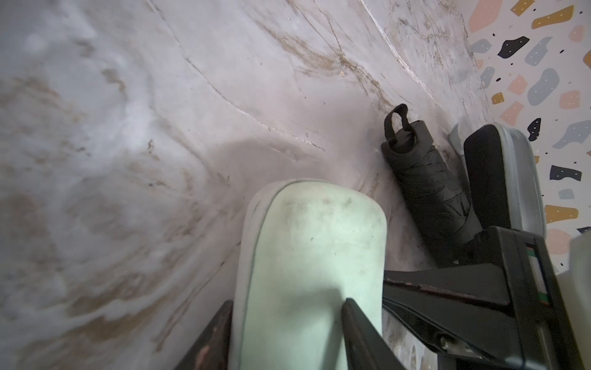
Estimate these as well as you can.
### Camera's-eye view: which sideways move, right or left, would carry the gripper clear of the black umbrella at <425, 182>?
Left.

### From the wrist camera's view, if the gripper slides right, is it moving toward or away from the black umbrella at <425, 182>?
Toward.

